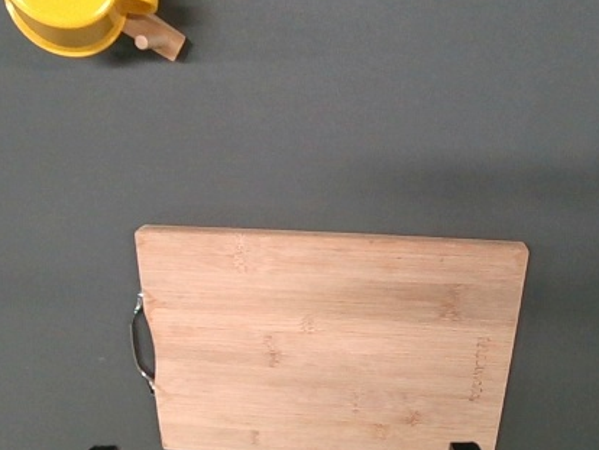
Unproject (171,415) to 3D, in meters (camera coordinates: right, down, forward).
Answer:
(-0.126, 0.189, 0.545)

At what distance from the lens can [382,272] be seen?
0.466m

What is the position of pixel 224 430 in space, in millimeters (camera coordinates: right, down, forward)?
(-73, 203, 541)

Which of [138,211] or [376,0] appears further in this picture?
[138,211]

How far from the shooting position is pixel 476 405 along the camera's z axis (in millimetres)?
497

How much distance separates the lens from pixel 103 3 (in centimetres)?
34.9

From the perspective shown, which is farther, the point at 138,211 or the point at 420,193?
the point at 138,211

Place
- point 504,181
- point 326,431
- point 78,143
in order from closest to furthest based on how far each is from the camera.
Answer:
point 504,181 < point 78,143 < point 326,431

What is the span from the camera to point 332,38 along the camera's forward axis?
42.8 centimetres

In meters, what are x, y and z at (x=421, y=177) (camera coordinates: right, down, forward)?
(0.099, -0.038, 0.452)

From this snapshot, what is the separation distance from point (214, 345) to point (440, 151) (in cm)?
26.1

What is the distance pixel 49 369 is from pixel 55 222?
160mm

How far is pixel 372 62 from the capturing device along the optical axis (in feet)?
1.409

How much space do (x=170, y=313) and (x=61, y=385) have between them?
160 mm

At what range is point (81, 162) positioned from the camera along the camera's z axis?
1.592ft

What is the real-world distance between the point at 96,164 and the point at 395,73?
0.845ft

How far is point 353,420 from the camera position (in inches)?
20.38

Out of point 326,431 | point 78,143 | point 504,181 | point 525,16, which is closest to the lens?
point 525,16

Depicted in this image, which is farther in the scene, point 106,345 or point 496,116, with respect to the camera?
point 106,345

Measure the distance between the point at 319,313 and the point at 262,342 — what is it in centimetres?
6.0

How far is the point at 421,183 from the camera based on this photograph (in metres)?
0.453

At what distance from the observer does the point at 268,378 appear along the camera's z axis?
51.5 cm

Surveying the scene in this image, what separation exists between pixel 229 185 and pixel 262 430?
0.791 feet
